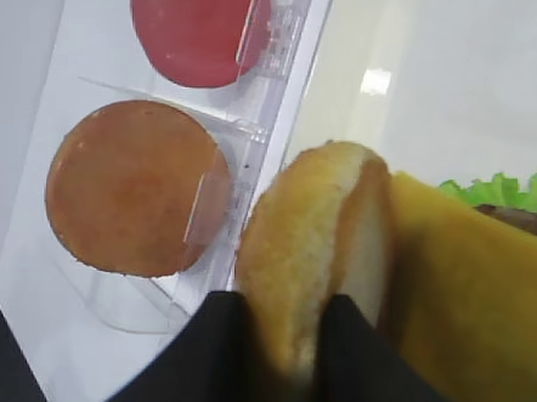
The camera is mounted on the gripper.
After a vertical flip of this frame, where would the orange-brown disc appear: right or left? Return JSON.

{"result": "left"}

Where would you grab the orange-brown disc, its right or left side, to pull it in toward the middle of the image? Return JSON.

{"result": "right"}

